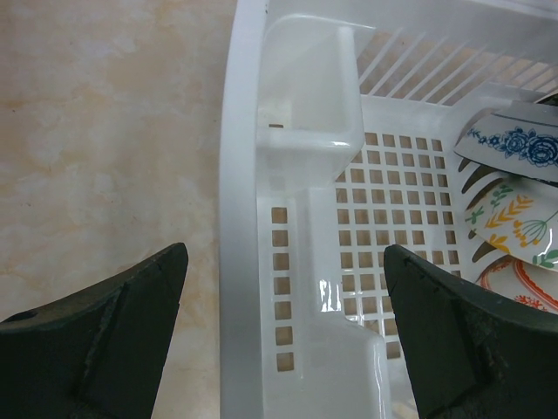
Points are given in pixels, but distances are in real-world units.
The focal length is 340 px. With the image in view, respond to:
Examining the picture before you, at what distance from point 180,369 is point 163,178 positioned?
0.15m

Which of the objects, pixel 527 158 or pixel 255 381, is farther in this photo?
pixel 527 158

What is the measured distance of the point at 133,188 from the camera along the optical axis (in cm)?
27.6

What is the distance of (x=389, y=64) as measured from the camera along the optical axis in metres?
0.29

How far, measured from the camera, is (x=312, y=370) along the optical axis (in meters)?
0.26

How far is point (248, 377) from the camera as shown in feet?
0.44

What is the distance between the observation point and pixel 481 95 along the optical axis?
1.066 feet

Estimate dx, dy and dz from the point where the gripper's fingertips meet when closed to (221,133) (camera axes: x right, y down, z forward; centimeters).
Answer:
(-2.8, -5.2, 0.0)

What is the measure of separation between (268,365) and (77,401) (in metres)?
0.20

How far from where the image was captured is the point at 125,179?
276 mm

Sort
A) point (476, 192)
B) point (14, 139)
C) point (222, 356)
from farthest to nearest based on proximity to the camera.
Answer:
point (476, 192), point (14, 139), point (222, 356)

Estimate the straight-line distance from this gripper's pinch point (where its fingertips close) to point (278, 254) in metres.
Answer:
0.14

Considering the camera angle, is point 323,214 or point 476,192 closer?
point 323,214

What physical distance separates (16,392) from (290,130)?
180 millimetres

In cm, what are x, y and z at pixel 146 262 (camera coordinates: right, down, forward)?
(-4.9, 1.9, 12.2)

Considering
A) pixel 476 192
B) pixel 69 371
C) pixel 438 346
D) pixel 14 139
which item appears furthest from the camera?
pixel 476 192

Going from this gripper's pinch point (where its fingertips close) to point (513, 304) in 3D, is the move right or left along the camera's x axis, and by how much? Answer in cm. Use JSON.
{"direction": "right", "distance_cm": 5.6}

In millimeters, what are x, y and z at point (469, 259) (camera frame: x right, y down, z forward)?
(173, 46, 314)

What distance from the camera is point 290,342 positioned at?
0.895ft

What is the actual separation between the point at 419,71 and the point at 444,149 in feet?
0.31

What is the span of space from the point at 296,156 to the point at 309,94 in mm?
57

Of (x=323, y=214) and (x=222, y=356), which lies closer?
(x=222, y=356)

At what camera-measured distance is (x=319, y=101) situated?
0.24m

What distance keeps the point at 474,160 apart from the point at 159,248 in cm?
28.1

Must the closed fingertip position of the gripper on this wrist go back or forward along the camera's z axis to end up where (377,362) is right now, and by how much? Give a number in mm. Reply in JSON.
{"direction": "forward", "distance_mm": 41}

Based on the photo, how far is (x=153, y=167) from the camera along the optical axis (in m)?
0.28

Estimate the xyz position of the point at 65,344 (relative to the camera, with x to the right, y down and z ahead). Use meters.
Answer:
(-0.045, 0.028, 0.070)
